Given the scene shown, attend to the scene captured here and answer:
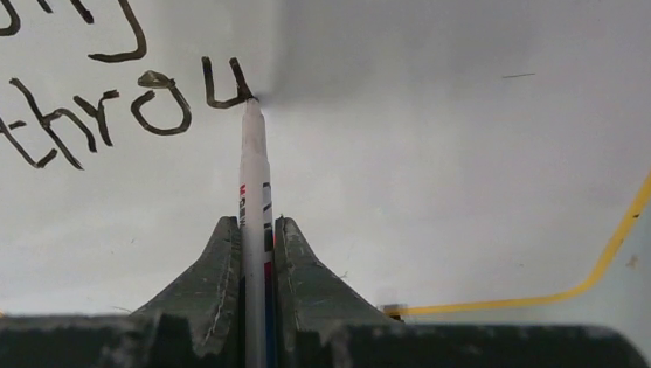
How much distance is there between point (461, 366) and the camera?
0.114 feet

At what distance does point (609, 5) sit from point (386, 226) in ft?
0.40

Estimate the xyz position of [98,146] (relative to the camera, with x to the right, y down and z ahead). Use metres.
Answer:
(-0.091, -0.015, 0.192)

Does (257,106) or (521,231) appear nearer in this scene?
(257,106)

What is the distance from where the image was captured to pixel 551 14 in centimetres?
16.5

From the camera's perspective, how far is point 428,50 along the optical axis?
17.2 cm

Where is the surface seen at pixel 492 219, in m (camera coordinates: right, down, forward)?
(0.075, 0.016, 0.241)

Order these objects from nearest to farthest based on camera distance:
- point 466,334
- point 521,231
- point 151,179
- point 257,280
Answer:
point 466,334 < point 257,280 < point 151,179 < point 521,231

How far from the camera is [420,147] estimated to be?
0.20 metres

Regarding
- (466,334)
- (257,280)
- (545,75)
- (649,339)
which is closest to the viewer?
(466,334)

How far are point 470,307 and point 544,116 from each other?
14.6 cm

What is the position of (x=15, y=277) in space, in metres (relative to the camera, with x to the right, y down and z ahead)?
(-0.168, 0.051, 0.254)

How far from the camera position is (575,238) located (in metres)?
0.26

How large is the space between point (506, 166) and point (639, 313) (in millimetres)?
184

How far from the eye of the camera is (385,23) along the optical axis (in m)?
0.16

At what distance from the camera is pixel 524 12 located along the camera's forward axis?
0.16 metres

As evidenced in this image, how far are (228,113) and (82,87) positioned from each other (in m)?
0.05

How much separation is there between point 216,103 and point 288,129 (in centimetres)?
2.9

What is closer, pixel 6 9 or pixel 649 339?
pixel 6 9

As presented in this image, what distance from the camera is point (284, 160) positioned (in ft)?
0.68

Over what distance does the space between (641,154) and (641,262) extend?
144 millimetres

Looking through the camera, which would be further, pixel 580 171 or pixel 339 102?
pixel 580 171

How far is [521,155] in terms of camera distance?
0.21m
